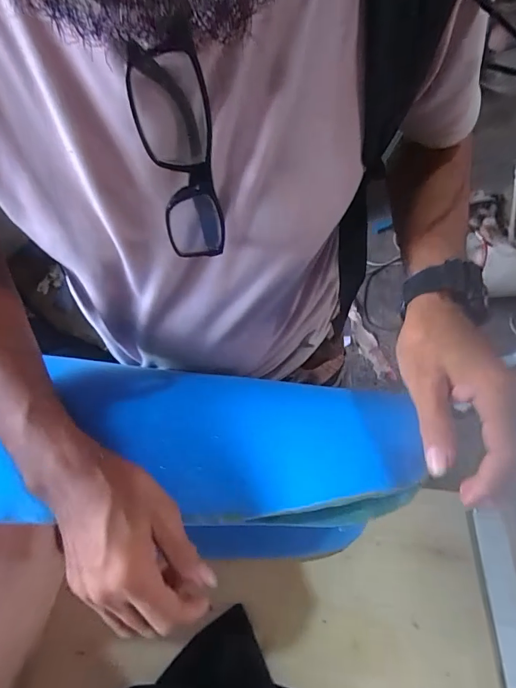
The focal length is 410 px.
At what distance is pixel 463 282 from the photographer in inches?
12.36

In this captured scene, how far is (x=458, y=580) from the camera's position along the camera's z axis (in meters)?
0.695

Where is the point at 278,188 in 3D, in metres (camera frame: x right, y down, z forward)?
(0.013, -0.103, 0.270)

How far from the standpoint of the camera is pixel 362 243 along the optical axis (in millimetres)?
354

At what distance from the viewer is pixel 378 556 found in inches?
28.67

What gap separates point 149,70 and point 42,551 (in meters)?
0.735

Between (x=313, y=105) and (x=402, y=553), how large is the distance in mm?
742

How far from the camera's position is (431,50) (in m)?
0.246

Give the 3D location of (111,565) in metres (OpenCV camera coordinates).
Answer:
(-0.093, 0.142, 0.261)

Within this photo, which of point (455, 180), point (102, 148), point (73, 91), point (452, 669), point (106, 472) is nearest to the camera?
point (73, 91)

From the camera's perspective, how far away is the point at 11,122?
0.728 ft

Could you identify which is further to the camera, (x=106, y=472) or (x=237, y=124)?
(x=106, y=472)

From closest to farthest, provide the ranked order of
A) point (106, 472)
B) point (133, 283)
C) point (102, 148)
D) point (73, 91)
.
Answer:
point (73, 91)
point (102, 148)
point (106, 472)
point (133, 283)

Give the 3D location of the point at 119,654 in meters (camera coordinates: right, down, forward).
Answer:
(-0.233, 0.525, 0.688)

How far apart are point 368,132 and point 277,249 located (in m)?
0.099

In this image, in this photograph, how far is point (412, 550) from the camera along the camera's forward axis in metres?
0.726

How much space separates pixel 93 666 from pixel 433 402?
749 millimetres

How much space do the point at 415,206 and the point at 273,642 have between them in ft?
2.224

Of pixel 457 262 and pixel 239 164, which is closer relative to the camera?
pixel 239 164

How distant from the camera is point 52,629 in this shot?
0.700 m

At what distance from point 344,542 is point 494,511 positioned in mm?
275

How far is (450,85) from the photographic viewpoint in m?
0.298

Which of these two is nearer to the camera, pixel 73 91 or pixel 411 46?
pixel 73 91
